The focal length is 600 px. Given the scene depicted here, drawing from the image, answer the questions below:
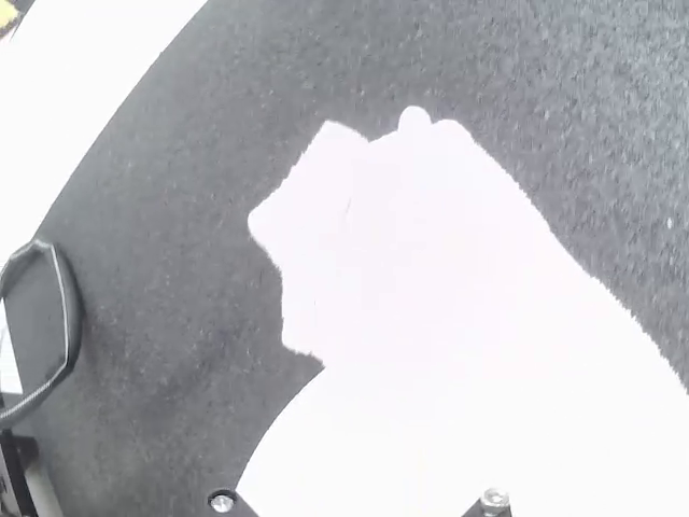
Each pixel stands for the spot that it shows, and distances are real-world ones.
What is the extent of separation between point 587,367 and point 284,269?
0.497 ft

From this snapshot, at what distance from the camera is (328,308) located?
0.799 ft

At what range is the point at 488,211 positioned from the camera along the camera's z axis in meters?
0.22

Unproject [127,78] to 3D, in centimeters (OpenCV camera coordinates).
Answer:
(-17.7, -15.1, 41.5)

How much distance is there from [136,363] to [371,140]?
19.7cm

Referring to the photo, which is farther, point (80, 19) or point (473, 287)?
point (80, 19)

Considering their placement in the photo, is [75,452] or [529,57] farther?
[75,452]

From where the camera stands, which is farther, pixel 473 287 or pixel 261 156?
pixel 261 156

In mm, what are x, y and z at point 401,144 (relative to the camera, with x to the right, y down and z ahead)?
(21, -54, 254)

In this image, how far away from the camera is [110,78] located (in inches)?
17.12

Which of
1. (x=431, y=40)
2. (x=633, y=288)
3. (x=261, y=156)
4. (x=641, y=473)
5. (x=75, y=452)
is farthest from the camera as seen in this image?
(x=75, y=452)

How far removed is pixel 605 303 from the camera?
198 mm

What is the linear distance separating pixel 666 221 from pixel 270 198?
0.631 feet

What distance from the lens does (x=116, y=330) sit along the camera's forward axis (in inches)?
14.04

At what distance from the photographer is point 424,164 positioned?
23.6 centimetres

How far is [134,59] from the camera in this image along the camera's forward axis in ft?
1.37

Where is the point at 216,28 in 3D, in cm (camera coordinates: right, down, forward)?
(-9.0, -16.1, 35.9)

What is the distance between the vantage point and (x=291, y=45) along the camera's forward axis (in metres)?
0.32

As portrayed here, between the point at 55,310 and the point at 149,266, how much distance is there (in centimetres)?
12.4

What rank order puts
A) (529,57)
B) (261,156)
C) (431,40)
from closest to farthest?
1. (529,57)
2. (431,40)
3. (261,156)

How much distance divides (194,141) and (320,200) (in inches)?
5.08

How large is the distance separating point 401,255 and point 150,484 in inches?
8.44

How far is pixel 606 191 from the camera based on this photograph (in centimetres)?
20.8
